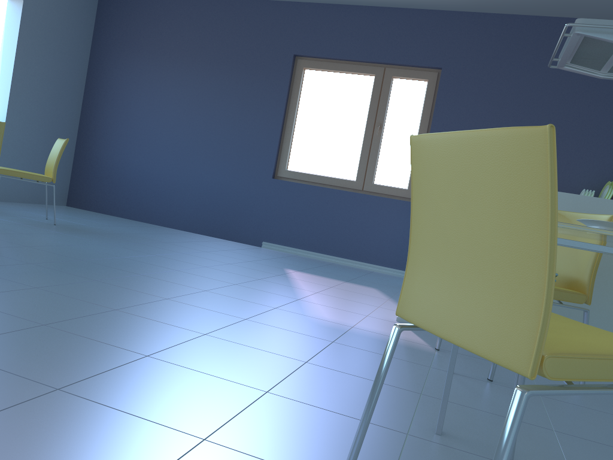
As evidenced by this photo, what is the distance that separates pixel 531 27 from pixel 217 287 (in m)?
3.70

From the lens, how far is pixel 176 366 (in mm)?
1532

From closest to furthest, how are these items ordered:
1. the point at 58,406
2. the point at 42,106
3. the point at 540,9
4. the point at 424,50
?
the point at 58,406 < the point at 540,9 < the point at 424,50 < the point at 42,106

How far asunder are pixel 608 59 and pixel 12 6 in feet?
17.2

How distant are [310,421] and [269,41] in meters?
4.77

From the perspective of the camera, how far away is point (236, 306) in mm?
2454

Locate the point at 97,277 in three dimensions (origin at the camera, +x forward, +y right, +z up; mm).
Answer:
(2561, -1009, -227)

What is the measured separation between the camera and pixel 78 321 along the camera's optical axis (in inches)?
70.7

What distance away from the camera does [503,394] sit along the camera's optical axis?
1832 mm

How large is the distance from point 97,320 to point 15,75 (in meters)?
4.40

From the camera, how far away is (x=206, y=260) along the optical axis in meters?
3.80

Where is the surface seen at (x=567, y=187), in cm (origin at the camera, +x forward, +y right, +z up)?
(457, 225, 37)

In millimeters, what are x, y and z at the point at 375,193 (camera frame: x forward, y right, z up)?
(5144, 664, 351)

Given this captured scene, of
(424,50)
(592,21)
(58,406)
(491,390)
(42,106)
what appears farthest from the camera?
(42,106)

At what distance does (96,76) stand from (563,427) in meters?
5.96

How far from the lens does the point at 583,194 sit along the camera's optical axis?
14.3 ft

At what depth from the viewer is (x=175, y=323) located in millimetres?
1989

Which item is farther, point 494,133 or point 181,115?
point 181,115

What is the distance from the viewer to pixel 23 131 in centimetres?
544

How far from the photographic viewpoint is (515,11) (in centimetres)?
464

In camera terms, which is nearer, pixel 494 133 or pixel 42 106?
pixel 494 133

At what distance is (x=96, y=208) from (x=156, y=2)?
7.81 ft

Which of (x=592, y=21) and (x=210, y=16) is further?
(x=210, y=16)
